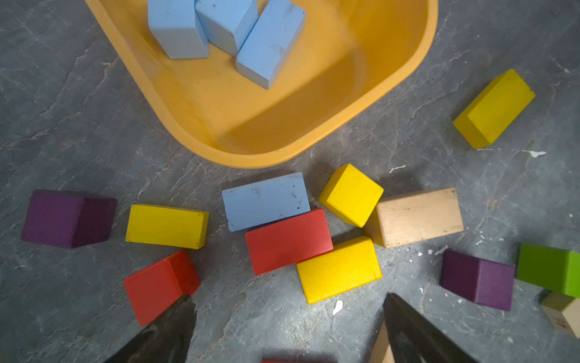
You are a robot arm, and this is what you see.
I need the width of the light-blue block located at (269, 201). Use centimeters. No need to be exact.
3 centimeters

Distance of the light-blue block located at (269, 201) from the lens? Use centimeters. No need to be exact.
15 centimeters

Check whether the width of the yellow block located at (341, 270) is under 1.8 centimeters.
no

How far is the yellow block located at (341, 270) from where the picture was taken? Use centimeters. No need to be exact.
15 centimeters

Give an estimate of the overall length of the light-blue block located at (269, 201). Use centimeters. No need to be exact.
6 centimeters

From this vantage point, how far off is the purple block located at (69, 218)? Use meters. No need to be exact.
0.12 meters

